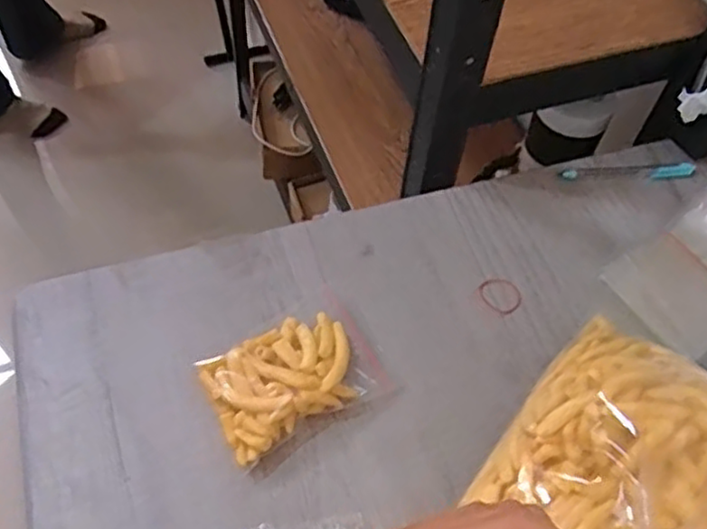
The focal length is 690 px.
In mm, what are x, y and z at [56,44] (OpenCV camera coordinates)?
(-827, -613, 1922)

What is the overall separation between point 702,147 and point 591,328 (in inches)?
10.95

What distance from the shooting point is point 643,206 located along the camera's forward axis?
24.83 inches

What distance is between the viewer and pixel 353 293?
1.854ft

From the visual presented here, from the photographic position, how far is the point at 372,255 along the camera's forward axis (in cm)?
59.4

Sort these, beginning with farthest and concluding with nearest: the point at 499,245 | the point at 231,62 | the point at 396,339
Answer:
1. the point at 231,62
2. the point at 499,245
3. the point at 396,339

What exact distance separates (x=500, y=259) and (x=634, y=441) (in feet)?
0.683

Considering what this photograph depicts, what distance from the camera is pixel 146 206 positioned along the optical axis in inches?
77.91

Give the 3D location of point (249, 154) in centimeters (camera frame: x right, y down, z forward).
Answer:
(-28.0, -29.7, 186.9)

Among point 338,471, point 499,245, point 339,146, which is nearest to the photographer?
point 338,471

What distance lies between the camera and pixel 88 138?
1.782 meters

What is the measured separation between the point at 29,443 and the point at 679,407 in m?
0.439

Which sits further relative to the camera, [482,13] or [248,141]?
[248,141]

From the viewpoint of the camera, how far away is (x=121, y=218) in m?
1.996

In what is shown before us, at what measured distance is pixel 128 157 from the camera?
184.5 cm

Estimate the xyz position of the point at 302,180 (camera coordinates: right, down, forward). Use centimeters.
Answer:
(-9.9, -16.2, 133.8)

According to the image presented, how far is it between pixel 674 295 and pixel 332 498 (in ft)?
1.048

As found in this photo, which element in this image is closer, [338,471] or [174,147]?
[338,471]

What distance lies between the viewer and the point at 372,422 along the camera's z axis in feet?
1.674

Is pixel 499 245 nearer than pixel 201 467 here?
No

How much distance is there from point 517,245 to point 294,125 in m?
0.949

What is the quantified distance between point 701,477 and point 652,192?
299 mm

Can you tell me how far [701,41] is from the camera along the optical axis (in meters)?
0.664
